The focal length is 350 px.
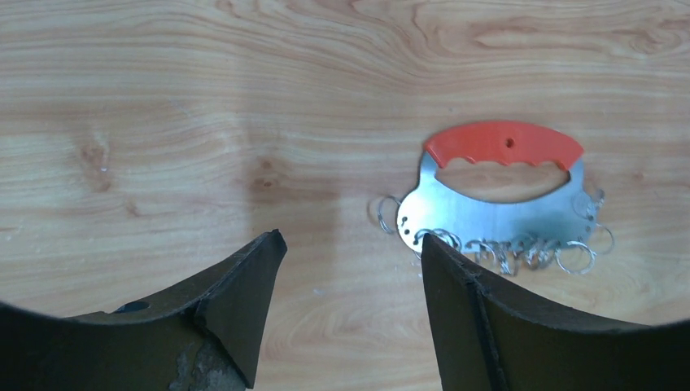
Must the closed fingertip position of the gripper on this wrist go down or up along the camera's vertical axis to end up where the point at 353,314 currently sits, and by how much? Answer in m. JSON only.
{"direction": "down", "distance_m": 0.057}

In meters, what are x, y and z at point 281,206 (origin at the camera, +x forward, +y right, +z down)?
(0.213, -0.042, 0.005)

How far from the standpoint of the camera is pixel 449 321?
0.108 metres

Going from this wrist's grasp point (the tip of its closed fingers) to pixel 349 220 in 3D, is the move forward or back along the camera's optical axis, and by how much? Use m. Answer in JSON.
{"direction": "forward", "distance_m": 0.073}

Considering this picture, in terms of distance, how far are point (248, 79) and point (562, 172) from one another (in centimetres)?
22.2

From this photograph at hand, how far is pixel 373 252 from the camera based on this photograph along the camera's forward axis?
0.746 ft

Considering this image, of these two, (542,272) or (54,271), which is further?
(542,272)

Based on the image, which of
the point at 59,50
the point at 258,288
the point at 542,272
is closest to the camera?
the point at 258,288

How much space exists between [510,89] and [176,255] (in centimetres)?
23.8

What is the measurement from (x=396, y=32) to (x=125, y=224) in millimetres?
196

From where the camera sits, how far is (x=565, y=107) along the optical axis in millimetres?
247

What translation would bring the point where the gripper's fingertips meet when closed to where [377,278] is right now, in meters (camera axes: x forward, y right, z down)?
(0.080, 0.018, 0.035)

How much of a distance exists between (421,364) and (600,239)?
6.45 inches

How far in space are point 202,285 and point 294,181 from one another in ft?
0.424

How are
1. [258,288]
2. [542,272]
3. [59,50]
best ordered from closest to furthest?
[258,288], [59,50], [542,272]

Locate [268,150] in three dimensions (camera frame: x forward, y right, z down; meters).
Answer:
(0.209, -0.049, -0.029)

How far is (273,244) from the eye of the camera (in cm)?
14.4

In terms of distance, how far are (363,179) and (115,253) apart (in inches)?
5.88

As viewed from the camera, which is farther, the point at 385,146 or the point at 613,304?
the point at 613,304

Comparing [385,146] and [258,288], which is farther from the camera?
[385,146]

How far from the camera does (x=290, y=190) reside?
213 millimetres

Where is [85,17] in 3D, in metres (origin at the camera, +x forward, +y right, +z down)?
(0.184, -0.141, -0.096)

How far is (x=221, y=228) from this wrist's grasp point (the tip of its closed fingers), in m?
0.095

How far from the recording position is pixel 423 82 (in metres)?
0.225

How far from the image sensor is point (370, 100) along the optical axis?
0.219 meters

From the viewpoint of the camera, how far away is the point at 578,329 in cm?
5.3

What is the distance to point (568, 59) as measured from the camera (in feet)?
0.803
